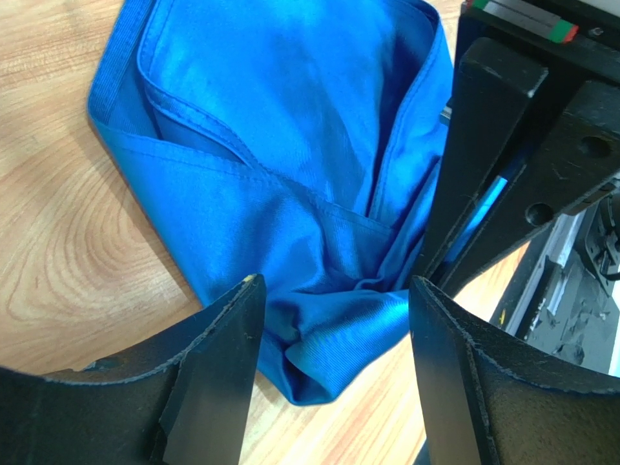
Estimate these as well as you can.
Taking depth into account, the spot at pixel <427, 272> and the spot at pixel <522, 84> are 8.5 cm apart.
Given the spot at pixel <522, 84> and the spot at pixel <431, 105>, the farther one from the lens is the spot at pixel <431, 105>.
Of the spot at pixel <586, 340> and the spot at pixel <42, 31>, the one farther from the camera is the spot at pixel <586, 340>.
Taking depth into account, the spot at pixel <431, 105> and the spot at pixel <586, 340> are 27.5 cm apart.
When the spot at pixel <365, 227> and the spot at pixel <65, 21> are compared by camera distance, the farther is the spot at pixel <365, 227>.
